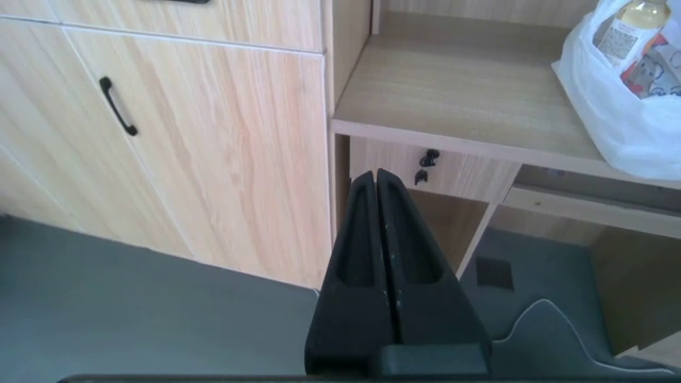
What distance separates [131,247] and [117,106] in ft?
1.99

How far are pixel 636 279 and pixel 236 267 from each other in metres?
1.02

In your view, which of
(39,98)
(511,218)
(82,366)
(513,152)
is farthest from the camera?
(511,218)

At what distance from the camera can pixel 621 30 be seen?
517 mm

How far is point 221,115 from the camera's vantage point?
573 millimetres

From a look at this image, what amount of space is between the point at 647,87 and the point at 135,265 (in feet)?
4.15

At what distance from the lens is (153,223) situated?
35.04 inches

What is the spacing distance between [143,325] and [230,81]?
29.33 inches

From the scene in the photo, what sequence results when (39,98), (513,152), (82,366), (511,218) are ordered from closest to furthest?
(513,152)
(39,98)
(82,366)
(511,218)

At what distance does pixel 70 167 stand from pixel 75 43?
0.37m

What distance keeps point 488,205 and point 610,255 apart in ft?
2.07

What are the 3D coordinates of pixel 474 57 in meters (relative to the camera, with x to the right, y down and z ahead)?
(0.245, -0.268, 0.656)

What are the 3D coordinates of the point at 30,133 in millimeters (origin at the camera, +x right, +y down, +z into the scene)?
(-661, -142, 732)

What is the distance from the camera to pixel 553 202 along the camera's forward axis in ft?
1.89

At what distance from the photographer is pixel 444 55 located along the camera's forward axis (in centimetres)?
66.0

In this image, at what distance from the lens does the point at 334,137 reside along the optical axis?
0.56m

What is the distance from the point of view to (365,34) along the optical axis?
2.165ft

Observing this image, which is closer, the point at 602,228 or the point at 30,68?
the point at 30,68

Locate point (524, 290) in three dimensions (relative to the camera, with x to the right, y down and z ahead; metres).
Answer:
(0.527, 0.264, 1.025)

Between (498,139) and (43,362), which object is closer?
(498,139)

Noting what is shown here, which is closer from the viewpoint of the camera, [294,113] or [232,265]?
[294,113]

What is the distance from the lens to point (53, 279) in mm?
1004

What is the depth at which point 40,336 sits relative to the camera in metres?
0.91
